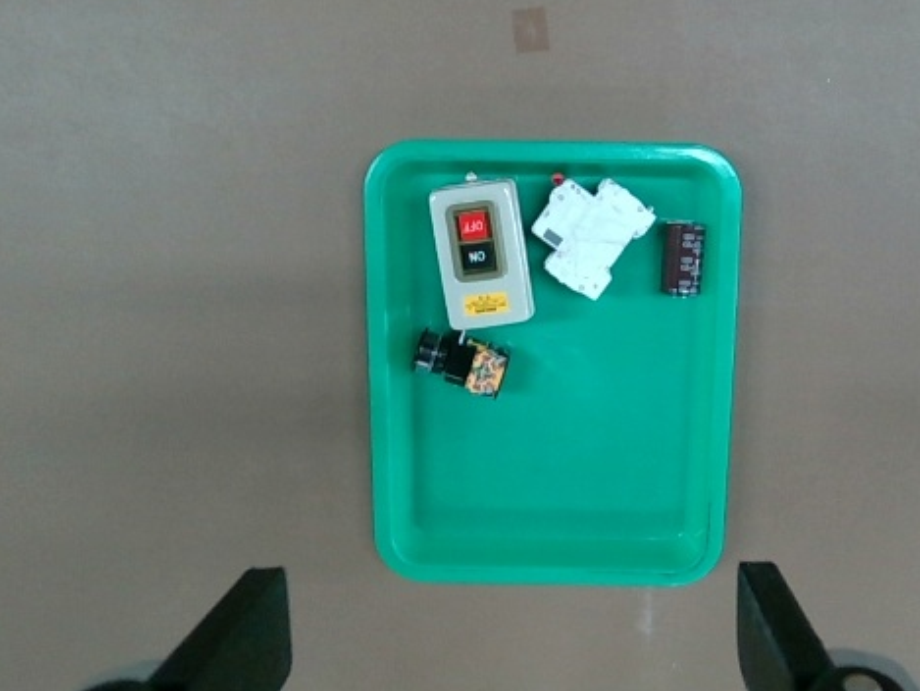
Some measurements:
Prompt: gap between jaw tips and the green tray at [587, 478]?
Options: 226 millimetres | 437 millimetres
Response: 437 millimetres

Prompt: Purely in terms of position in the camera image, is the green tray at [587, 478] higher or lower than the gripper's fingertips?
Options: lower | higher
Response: higher

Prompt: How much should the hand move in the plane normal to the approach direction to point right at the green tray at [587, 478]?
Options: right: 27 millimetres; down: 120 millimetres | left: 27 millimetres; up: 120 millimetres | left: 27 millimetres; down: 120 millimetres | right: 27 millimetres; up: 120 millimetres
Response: right: 27 millimetres; down: 120 millimetres

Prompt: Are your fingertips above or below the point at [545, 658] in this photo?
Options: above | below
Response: above

